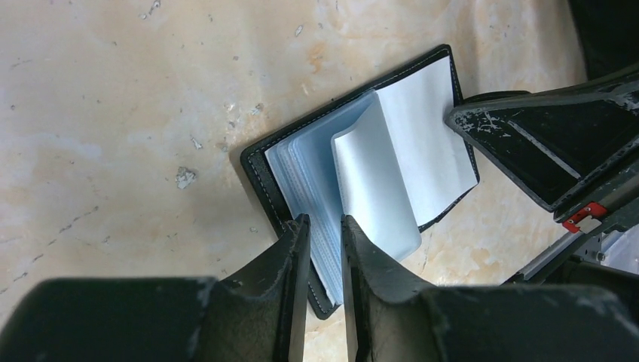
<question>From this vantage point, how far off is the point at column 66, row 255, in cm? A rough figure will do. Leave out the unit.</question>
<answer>11</answer>
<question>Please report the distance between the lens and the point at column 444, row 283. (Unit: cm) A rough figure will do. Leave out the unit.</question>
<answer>25</answer>
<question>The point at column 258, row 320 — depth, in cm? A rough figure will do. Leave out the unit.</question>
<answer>6</answer>
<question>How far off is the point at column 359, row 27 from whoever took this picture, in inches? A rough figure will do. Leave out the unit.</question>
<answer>7</answer>
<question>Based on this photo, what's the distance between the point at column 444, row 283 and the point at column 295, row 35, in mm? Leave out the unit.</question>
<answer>203</answer>
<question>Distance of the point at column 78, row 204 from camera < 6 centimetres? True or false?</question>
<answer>False</answer>
